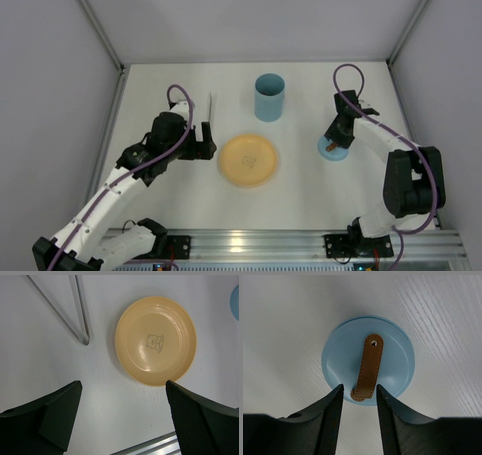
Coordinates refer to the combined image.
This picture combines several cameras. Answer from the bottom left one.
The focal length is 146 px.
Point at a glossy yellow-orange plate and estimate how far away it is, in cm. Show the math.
Pixel: (155, 340)
Edges: (155, 296), (155, 386)
Size in pixels = 386 - 296 = 90 px
True size ≈ 19.7 cm
Distance = focal length × true size / size in pixels = 146 × 19.7 / 90 = 32.0 cm
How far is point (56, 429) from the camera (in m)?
0.097
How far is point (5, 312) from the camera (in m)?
0.274
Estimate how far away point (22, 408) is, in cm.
7.9
